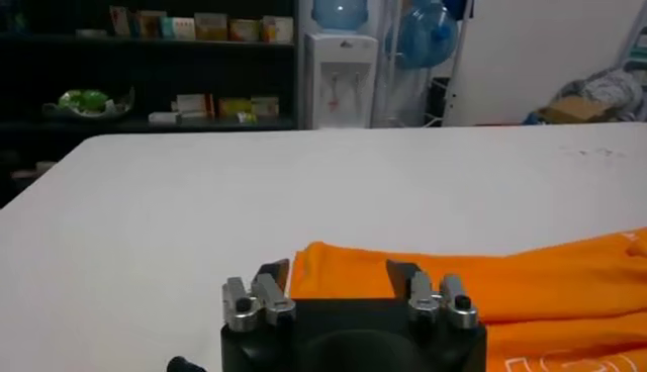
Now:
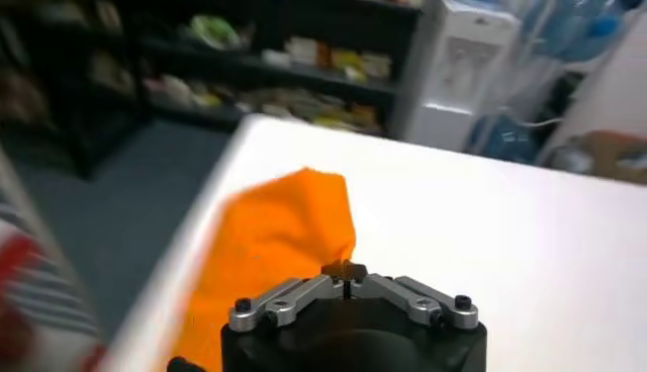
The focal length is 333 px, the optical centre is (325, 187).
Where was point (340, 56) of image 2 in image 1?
[229, 104]
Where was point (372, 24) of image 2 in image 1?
[253, 70]
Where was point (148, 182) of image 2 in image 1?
hidden
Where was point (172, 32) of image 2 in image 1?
[38, 114]
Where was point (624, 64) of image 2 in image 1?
[474, 66]
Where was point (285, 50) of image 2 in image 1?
[173, 110]
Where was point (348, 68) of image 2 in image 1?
[238, 113]
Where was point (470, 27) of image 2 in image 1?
[337, 51]
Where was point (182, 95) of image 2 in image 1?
hidden
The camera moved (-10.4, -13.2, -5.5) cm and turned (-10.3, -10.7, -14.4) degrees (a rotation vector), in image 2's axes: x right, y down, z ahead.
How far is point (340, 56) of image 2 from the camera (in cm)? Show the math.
Match in image 1: (229, 104)
Lens distortion: small
With the camera's turn undone = (229, 104) rotated by (10.3, 10.7, 14.4) degrees = (321, 26)
Shift in y = 26 - 56 = -30 px
Pixels from centre = 26 - 187 = -161 px
Depth = (focal length · move down - pixels from centre · move ahead) / shift = (333 · (-13.2) - (-161) · (-5.5)) / (-30) = (-4395.6 - 885.5) / (-30) = -5281.1 / (-30) = 176.0 cm
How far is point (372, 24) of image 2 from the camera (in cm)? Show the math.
Match in image 1: (253, 70)
Lens distortion: small
With the camera's turn undone = (253, 70) rotated by (10.3, 10.7, 14.4) degrees = (354, -8)
Shift in y = -8 - 24 = -32 px
Pixels from centre = -8 - 187 = -195 px
Depth = (focal length · move down - pixels from centre · move ahead) / shift = (333 · (-13.2) - (-195) · (-5.5)) / (-32) = (-4395.6 - 1072.5) / (-32) = -5468.1 / (-32) = 170.9 cm
